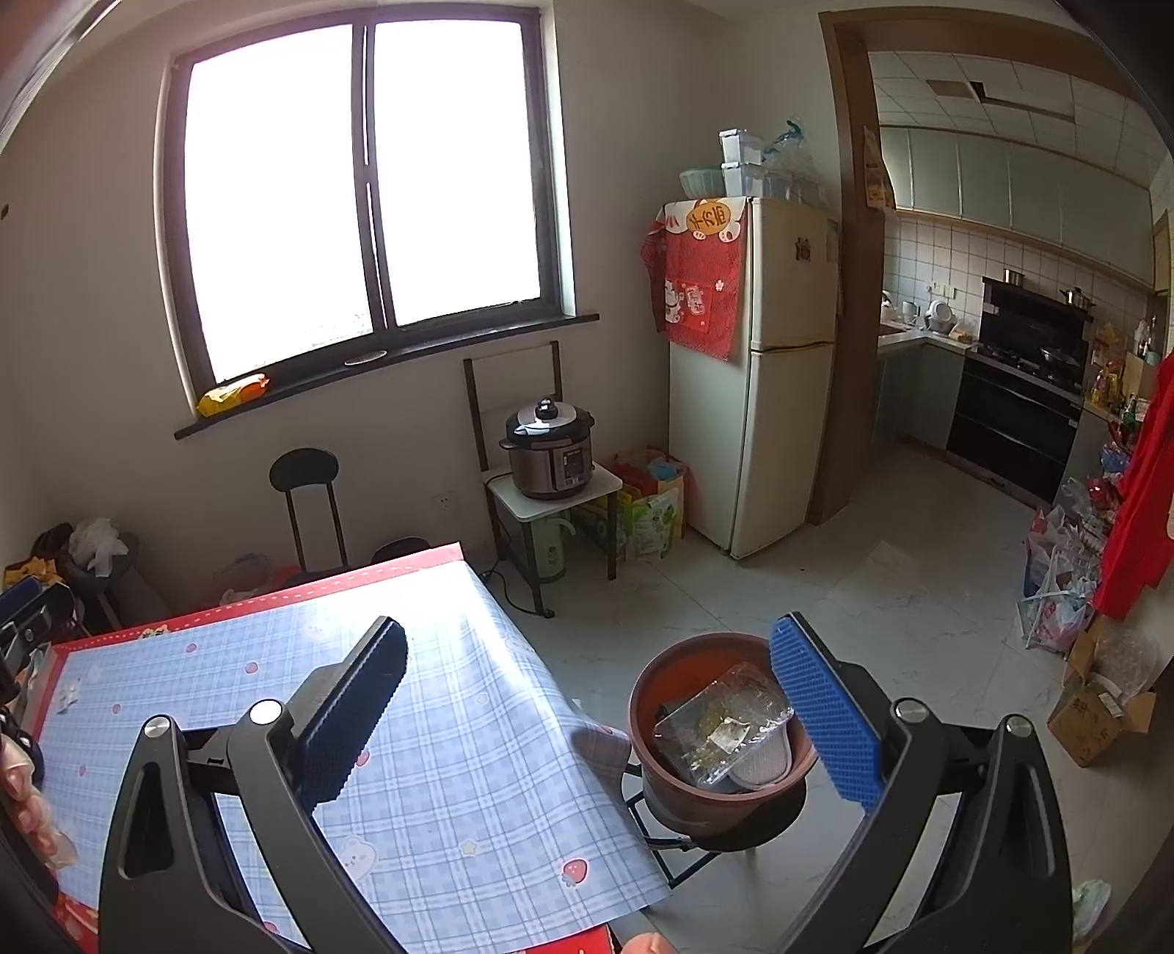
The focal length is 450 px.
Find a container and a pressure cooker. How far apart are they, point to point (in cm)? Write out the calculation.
Container: pixel (703, 183), depth ≈ 127.4 cm
Pressure cooker: pixel (548, 435), depth ≈ 132.6 cm
Difference across the image ≈ 104.0 cm
Depth difference = 132.6 - 127.4 = 5.2 cm
Straight-line distance = √(difference across the image² + depth difference²) = √(104.0² + 5.2²) = 104.1 cm
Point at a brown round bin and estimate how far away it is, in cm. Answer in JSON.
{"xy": [687, 667], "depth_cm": 59.0}
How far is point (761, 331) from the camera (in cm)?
128.3
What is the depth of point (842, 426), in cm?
168.8
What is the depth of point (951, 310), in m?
2.23
